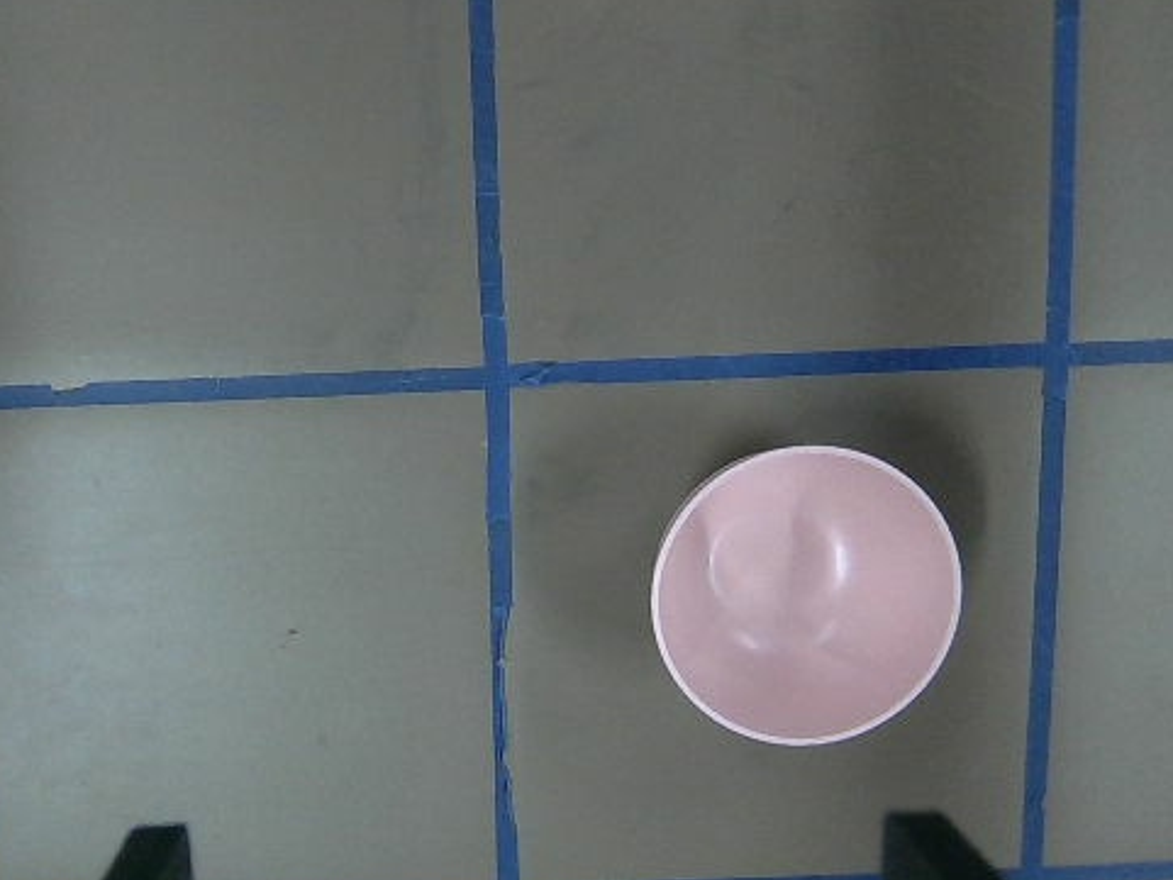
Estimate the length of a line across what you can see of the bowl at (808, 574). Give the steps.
True size ≈ 11.8 cm
Edges: (807, 447), (807, 744)
Apparent size = 744 - 447 = 297 px
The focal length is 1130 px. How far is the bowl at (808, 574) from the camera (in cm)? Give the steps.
Depth = focal length · true size / apparent size = 1130 · 11.8 / 297 = 44.9 cm
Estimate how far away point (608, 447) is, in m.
0.48
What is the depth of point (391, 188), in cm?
46.3
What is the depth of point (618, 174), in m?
0.46
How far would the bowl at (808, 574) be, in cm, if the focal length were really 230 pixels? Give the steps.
Depth = focal length · true size / apparent size = 230 · 11.8 / 297 = 9.1 cm
